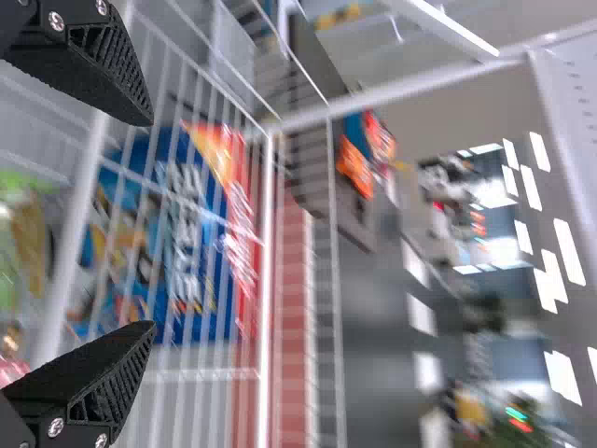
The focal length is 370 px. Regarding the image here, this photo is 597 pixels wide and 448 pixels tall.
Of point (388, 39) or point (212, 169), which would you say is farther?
point (388, 39)

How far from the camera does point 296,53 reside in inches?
47.67

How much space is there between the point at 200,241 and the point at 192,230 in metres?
0.016

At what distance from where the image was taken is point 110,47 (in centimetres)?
12.0

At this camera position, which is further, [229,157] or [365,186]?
[365,186]

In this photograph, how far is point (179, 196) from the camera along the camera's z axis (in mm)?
429

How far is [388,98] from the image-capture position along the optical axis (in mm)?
472

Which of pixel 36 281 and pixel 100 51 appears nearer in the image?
pixel 100 51

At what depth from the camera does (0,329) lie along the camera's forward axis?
436 millimetres

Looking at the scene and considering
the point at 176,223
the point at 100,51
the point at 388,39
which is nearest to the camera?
the point at 100,51

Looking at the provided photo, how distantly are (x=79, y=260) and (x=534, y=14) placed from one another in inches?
74.67

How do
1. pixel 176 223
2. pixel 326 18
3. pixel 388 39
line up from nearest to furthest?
1. pixel 176 223
2. pixel 388 39
3. pixel 326 18

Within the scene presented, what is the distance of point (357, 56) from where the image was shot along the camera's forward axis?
182.1 centimetres

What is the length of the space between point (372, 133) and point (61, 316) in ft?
4.440

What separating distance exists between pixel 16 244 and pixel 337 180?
1004mm

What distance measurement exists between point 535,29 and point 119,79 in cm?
192.7

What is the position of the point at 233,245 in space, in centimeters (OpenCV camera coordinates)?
(-8.4, 2.8, 45.0)

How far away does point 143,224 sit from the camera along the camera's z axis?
42.3 centimetres

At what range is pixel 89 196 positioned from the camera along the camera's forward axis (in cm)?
27.1

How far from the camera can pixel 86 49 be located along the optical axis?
0.110m

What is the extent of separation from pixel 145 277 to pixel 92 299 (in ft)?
0.212

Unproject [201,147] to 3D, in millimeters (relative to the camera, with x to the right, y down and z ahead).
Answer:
(-122, -90, 446)

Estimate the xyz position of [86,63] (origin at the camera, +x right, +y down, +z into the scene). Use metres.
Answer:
(-0.067, -0.049, 0.113)
